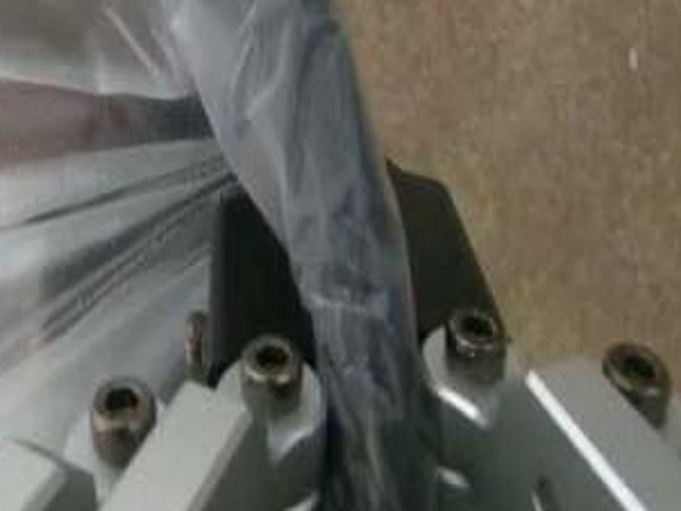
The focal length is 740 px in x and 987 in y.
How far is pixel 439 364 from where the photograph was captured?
95 mm

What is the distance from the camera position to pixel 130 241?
0.441 feet

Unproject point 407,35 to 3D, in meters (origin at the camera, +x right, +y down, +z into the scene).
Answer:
(0.036, -0.093, 0.417)

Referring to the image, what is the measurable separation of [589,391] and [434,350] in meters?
0.02

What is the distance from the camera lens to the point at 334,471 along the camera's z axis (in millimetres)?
94

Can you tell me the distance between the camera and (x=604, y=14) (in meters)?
0.39

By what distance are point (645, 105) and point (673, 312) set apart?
74 mm

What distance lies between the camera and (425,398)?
95mm

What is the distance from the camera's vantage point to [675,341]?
0.36 meters

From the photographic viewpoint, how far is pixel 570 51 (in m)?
0.39

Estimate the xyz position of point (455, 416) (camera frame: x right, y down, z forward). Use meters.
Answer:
(0.013, 0.014, 0.092)

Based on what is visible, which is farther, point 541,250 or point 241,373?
point 541,250

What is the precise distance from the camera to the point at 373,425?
9.3cm

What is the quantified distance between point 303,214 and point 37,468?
42 mm

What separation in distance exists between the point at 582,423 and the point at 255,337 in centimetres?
3.9

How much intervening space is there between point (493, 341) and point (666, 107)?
0.32 m

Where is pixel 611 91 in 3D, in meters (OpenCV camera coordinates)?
(0.132, -0.061, 0.382)

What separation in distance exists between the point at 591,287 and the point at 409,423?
0.30 meters

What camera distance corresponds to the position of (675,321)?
36.5 centimetres
